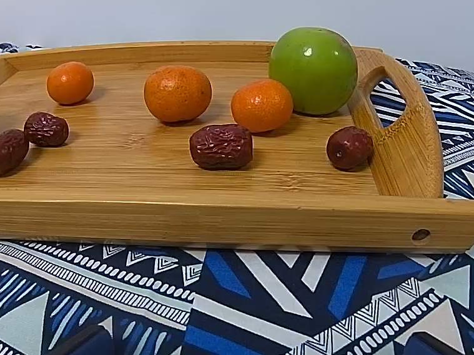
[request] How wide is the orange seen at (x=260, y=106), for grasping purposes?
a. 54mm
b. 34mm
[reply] b
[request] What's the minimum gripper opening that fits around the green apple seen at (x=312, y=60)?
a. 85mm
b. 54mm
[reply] b
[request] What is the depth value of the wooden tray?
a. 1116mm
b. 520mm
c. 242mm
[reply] c
